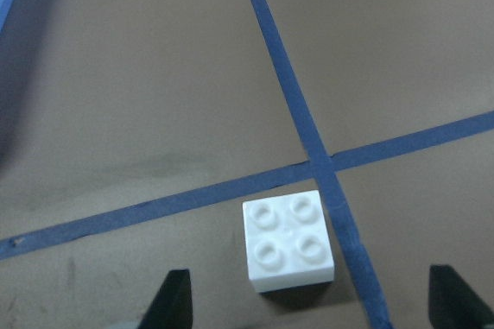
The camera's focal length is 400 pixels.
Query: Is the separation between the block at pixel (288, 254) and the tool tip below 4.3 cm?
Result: yes
